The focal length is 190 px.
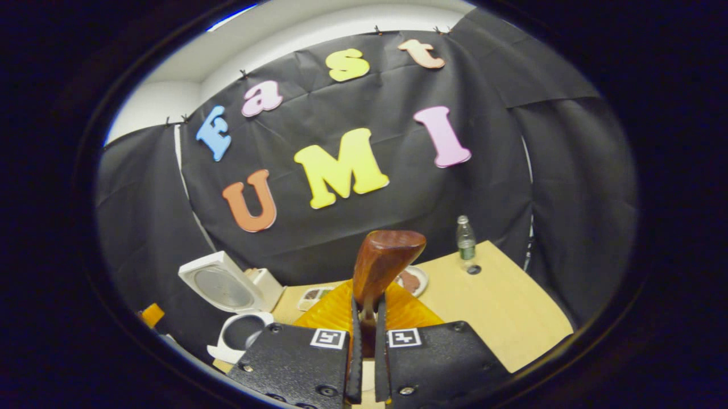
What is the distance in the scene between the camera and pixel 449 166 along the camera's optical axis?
697 mm

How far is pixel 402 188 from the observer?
0.73m

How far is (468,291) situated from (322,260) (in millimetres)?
630

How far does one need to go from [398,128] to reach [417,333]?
78.7 cm

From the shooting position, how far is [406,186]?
0.73m

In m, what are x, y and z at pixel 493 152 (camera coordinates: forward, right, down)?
(0.660, 0.606, -0.297)

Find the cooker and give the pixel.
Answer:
[239, 332]

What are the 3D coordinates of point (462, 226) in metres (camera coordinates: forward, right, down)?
(0.512, 0.308, 0.066)

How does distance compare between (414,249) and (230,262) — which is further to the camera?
(230,262)

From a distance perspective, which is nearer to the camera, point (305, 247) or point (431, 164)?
point (431, 164)

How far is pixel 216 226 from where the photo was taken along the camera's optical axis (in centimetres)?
72.4

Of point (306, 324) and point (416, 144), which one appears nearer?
point (306, 324)

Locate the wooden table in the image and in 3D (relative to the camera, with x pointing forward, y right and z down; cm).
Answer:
[500,307], at (31.6, 36.9, 30.4)

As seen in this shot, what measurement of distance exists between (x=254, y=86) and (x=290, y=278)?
1208mm

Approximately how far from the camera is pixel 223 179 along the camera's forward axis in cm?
71.7

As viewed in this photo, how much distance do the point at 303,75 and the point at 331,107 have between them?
0.989 ft

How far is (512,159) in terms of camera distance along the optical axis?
65.0 centimetres

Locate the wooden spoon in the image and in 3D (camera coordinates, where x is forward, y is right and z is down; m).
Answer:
[382, 264], at (0.083, 0.009, 0.030)

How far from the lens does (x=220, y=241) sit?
0.75 m

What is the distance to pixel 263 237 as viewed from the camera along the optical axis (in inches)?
31.07
